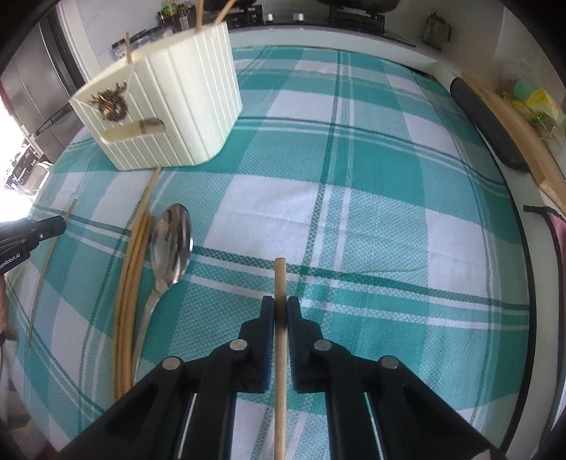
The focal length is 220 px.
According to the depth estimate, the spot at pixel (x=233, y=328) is 0.135 metres from the camera.
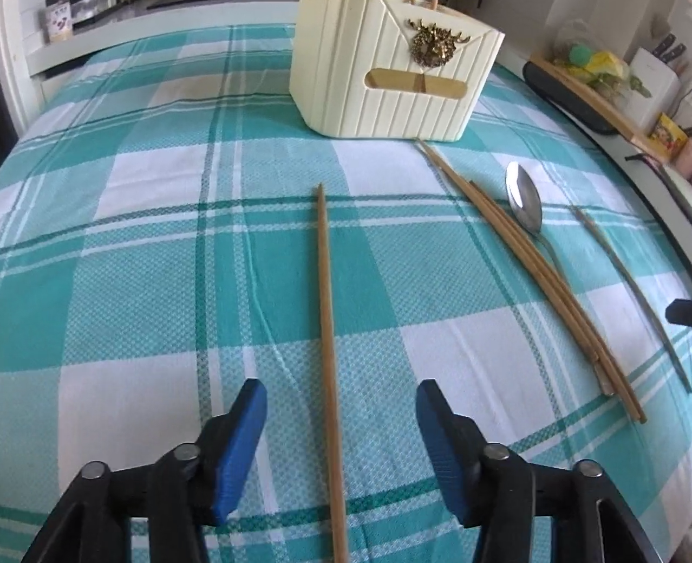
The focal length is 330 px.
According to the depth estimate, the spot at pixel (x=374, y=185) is 0.232 metres from the camera.
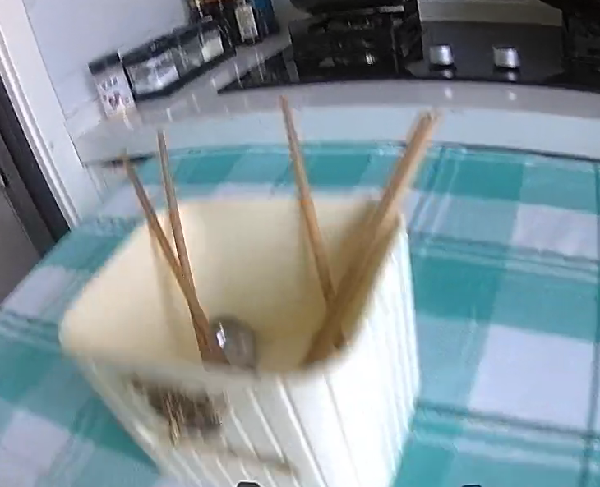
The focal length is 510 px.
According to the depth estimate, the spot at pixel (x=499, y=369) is 0.305 metres from the camera.
